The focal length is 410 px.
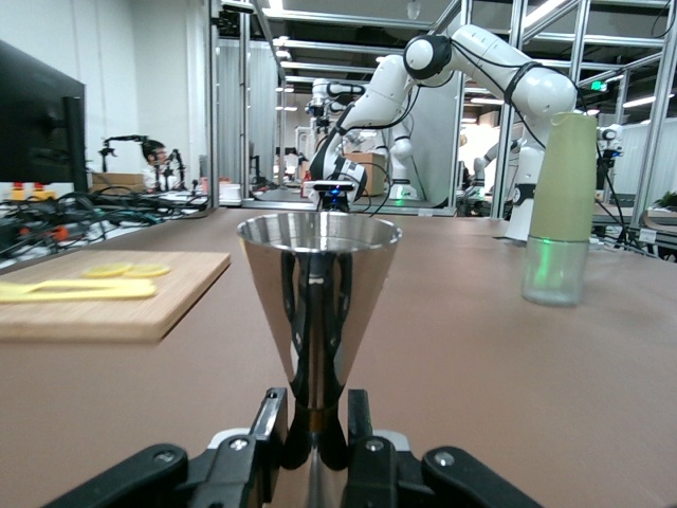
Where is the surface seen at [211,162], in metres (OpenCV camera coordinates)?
(-0.514, -0.377, 1.604)

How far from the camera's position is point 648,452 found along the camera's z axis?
0.238 m

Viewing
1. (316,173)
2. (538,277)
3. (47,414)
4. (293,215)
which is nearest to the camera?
(293,215)

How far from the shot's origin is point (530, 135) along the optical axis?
102.2 cm

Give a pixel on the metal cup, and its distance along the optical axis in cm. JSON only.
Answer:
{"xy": [317, 302], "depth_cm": 9.9}

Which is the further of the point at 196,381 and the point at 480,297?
the point at 480,297

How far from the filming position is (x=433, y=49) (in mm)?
1025

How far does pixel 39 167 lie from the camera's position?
104.8cm

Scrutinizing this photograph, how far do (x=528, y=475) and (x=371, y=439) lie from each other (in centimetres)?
14.4

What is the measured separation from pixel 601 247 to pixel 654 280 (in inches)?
13.78

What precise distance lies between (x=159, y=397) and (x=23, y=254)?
1.921 ft

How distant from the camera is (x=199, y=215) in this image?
1394 millimetres

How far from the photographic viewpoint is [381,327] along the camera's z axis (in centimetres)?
42.2

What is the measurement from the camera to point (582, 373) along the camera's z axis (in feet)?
1.103

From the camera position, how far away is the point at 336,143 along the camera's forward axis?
1315mm

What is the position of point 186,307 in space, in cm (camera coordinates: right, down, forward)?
(-16.7, 5.2, 44.0)

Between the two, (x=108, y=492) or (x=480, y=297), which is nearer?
(x=108, y=492)

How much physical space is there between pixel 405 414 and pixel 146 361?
8.05 inches
